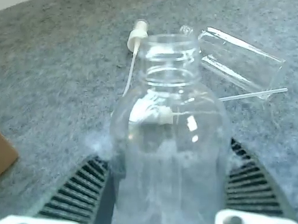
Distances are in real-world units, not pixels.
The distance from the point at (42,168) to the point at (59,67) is 12.2 centimeters.
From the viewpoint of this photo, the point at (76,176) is 10.4 centimeters away.
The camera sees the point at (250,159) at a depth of 10.7 centimeters.
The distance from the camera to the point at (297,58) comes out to 28.2 centimeters.
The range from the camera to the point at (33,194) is 21.2 centimeters.
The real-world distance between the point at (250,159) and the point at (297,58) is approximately 22.1 centimeters.
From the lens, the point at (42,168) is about 22.5 centimeters away.
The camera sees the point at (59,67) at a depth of 29.6 centimeters.
